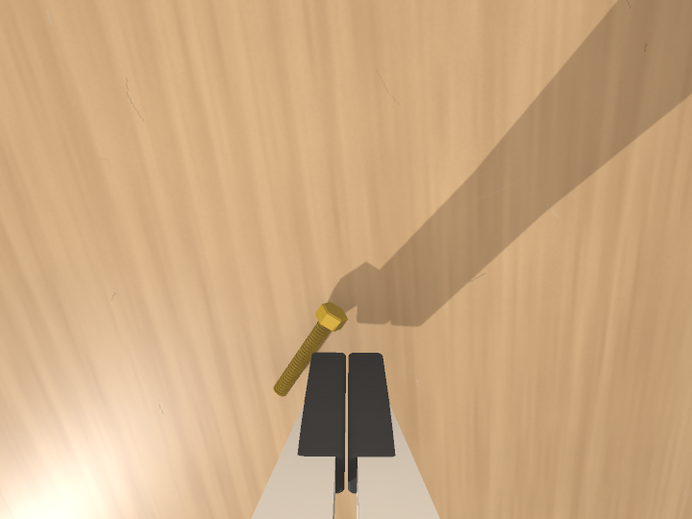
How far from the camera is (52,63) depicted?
9.8 centimetres

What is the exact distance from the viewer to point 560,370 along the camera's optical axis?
4.75 inches

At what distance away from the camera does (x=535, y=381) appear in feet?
0.40

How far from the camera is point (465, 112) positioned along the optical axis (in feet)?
0.32

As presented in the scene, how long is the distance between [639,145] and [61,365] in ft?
0.59

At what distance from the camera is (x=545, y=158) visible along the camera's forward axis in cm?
10.1

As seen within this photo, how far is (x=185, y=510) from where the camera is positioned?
146mm

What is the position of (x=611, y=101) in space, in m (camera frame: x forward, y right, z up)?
(0.096, 0.065, 0.039)

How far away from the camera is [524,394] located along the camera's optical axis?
12.4cm

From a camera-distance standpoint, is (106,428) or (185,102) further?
(106,428)

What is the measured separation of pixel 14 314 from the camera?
4.77 inches

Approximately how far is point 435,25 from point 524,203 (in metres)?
0.05

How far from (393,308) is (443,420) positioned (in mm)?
44

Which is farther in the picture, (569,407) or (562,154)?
(569,407)

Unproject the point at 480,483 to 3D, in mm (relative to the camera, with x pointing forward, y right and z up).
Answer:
(136, 47, -79)

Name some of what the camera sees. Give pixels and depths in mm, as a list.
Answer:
- bolt (316,336): 113 mm

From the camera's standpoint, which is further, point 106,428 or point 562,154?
point 106,428

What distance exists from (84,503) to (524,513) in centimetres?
16.3
